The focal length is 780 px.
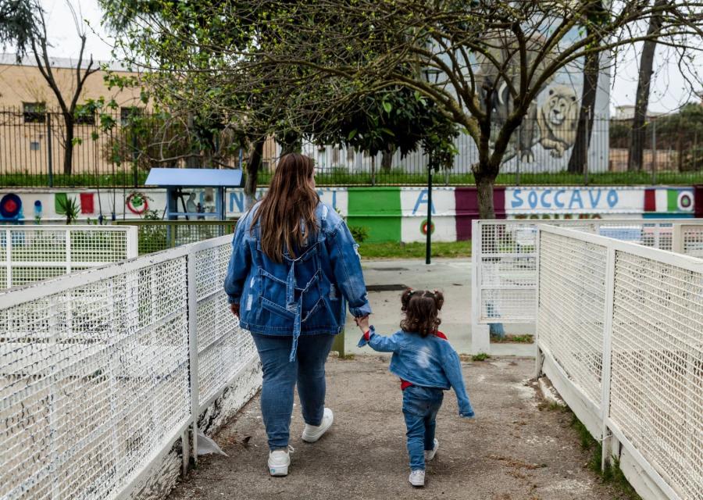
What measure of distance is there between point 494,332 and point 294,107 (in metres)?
3.56

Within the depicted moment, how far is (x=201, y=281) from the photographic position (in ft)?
15.9

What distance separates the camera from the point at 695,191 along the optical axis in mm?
21703

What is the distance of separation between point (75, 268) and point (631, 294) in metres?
5.36

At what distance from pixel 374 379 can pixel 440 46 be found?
447 centimetres

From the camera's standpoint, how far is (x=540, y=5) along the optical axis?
824 centimetres

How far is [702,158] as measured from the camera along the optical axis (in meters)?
24.9

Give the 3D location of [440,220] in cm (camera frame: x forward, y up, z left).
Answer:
(2039, 77, -234)

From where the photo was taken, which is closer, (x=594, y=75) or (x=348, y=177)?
(x=594, y=75)

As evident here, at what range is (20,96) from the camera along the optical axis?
30859mm

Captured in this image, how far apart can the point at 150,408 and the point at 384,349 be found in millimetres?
1248

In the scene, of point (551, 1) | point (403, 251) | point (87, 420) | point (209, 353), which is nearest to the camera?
point (87, 420)

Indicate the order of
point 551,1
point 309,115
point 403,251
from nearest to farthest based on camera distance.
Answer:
point 551,1 < point 309,115 < point 403,251

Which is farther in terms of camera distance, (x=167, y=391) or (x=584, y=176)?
(x=584, y=176)

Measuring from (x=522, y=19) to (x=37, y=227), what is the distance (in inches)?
199

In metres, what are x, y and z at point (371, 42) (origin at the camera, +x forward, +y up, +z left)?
(9.04, 2.40, -0.23)

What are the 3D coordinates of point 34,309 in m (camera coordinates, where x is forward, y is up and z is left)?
(2.62, -0.20, 1.07)

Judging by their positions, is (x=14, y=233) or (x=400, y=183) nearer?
(x=14, y=233)

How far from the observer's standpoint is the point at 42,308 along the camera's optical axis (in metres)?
2.67

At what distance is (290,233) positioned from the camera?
4.18 metres

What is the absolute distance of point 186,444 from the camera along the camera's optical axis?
14.4ft

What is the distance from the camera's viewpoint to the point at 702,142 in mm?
28562

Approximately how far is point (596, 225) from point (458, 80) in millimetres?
3470
